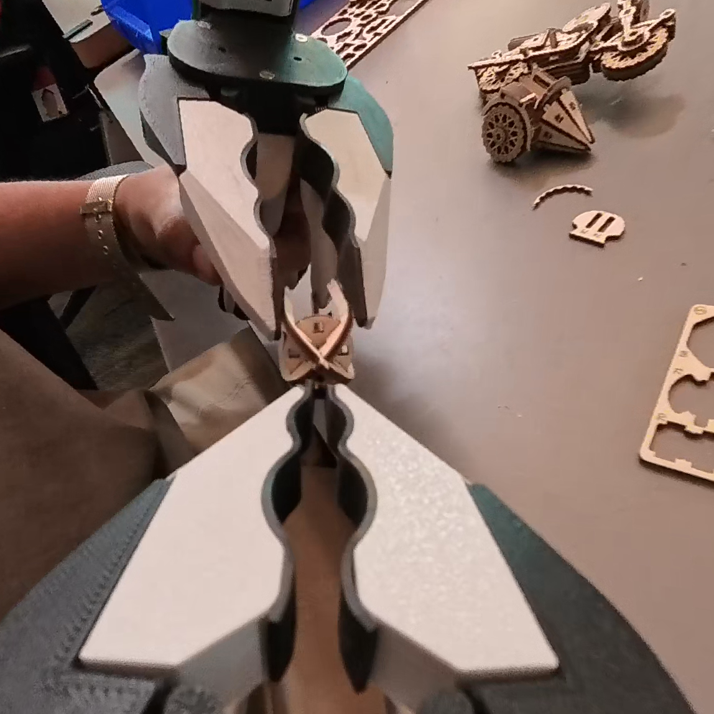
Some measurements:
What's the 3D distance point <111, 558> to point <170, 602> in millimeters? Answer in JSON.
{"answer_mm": 14}
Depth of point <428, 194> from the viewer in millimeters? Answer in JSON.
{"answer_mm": 371}
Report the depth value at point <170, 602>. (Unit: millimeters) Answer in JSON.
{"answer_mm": 65}
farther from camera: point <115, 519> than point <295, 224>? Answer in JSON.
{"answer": false}
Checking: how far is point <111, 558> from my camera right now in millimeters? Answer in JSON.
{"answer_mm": 72}
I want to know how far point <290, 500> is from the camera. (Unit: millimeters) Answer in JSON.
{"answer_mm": 101}
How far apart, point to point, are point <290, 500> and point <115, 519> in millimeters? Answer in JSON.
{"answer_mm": 34}
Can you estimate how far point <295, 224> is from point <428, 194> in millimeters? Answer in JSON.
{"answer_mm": 157}
